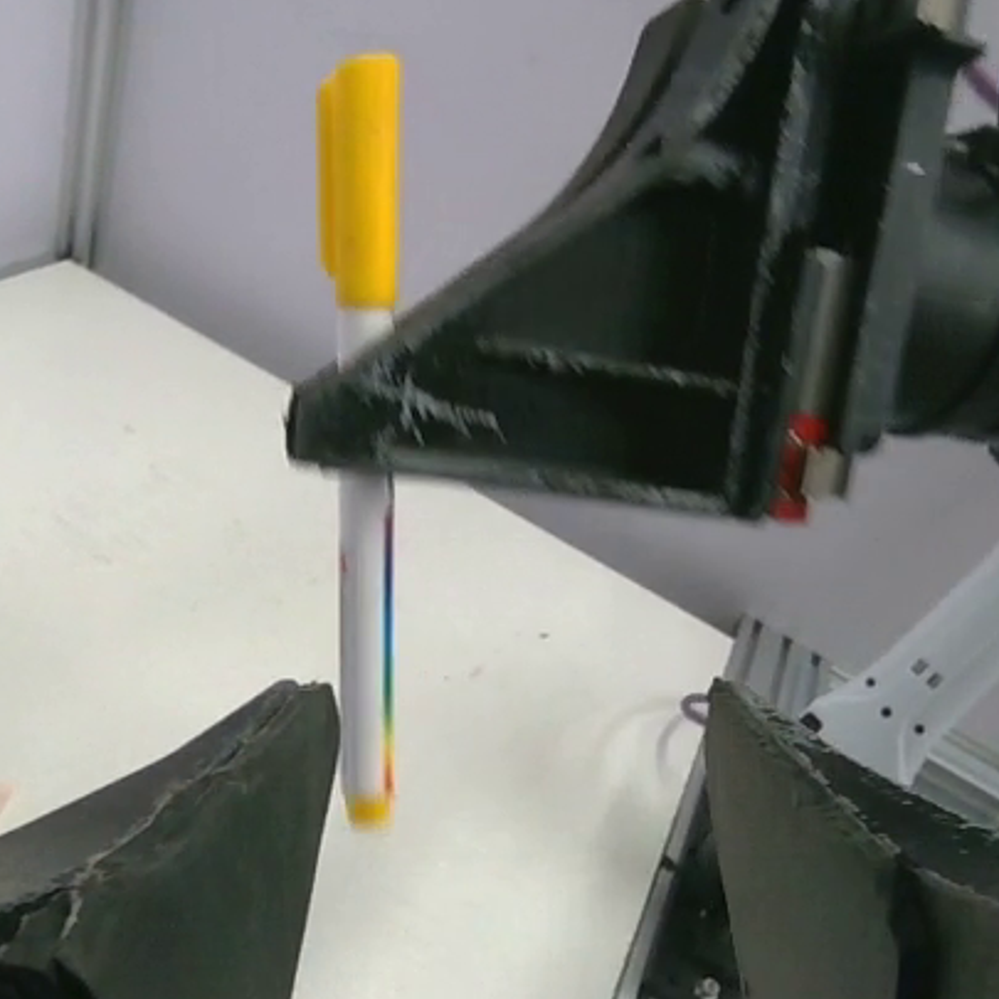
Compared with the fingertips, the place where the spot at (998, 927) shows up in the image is lower.
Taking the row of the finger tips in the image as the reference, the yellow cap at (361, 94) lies above it.
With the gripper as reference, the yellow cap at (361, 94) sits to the left.
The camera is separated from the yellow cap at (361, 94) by 16.4 centimeters.
